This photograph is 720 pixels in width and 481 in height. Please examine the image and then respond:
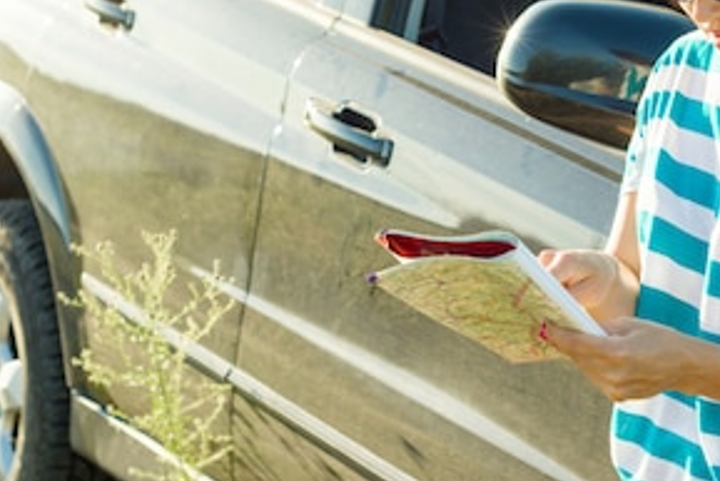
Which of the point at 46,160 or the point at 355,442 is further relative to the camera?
the point at 46,160

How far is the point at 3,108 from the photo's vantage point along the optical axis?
4.27 metres

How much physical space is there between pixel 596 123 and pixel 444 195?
42 cm

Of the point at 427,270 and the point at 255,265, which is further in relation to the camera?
the point at 255,265

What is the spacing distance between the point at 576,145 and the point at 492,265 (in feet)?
2.84

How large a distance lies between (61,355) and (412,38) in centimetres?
116

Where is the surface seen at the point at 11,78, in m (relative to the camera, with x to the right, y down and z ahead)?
(-0.73, -0.34, 4.30)

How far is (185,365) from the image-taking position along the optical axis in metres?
3.71

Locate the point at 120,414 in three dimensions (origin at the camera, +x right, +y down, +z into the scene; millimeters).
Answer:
(-449, 328, 3904)

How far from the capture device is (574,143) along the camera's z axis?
283 centimetres

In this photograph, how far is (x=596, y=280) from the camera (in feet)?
7.70

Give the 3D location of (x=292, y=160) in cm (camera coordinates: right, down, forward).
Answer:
(-11, -13, 335)

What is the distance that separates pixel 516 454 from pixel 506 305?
2.56 feet

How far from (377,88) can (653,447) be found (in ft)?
3.68

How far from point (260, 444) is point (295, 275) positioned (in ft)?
1.07

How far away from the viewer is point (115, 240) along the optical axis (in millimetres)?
3865

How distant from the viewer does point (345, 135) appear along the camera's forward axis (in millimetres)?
3234

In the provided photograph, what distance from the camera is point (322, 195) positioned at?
3265mm

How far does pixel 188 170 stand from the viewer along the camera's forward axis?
3.64 meters

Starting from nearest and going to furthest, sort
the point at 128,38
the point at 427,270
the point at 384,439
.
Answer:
the point at 427,270, the point at 384,439, the point at 128,38

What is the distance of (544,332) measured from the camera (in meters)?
2.07

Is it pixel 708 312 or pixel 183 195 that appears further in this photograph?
pixel 183 195

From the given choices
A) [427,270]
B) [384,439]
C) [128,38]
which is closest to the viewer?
[427,270]
